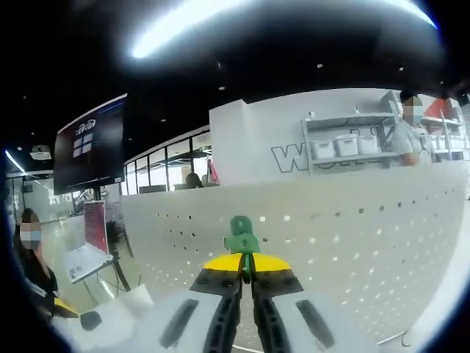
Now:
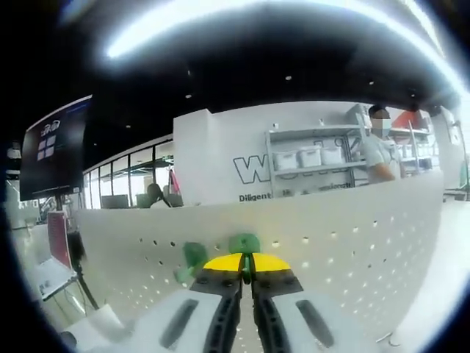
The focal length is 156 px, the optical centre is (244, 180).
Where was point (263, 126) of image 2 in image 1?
[299, 114]
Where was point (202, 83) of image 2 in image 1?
[234, 75]
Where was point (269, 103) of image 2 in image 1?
[304, 91]
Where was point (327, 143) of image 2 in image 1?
[363, 131]
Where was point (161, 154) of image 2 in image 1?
[198, 145]
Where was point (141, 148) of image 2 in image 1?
[177, 140]
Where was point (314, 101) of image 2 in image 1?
[348, 88]
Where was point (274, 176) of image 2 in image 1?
[312, 165]
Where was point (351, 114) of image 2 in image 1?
[385, 101]
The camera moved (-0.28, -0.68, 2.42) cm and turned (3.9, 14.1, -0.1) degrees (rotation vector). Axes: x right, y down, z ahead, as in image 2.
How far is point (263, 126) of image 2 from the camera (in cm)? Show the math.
Same point in image 1: (299, 114)
Lens distortion: too large to triangulate
Depth ~ 265.6 cm
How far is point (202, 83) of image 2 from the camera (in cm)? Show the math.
Same point in image 1: (234, 75)
Lens distortion: too large to triangulate
Depth ~ 200.2 cm
